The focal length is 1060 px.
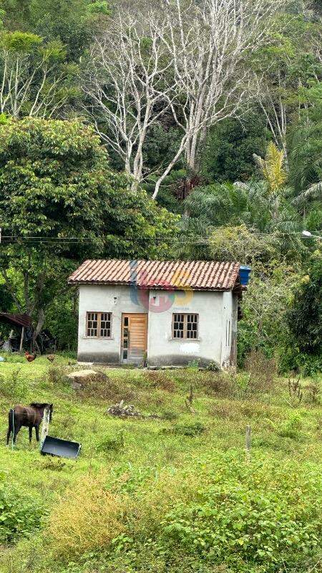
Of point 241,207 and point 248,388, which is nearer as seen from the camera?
point 248,388

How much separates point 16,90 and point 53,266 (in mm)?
19286

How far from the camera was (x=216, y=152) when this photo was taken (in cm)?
5997

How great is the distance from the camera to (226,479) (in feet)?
44.8

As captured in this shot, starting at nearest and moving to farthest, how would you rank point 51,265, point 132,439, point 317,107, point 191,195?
point 132,439 → point 51,265 → point 191,195 → point 317,107

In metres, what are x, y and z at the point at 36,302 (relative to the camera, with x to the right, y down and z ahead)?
(-4.81, 0.62, 40.97)

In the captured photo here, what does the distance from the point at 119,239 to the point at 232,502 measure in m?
28.8

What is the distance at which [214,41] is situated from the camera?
55781 mm

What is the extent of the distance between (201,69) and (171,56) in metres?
3.66

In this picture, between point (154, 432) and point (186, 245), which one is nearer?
point (154, 432)

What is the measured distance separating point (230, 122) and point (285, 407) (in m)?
35.9

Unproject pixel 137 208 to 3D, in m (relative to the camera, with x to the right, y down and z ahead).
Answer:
(-0.96, -3.15, 42.47)

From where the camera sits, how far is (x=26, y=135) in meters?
39.8

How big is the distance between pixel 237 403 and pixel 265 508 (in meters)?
14.6

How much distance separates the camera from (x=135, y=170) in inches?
2159

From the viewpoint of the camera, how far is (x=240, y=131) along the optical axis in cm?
6053

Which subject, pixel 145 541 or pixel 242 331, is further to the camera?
pixel 242 331

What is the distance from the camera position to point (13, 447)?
63.7 feet

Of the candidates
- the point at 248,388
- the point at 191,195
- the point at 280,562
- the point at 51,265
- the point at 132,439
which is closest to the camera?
the point at 280,562

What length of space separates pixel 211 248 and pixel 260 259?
88.9 inches

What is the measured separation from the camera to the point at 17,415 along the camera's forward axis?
19969 mm

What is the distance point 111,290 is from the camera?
3547 centimetres

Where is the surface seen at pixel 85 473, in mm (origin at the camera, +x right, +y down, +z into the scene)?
(-1251, 3102, 17516)
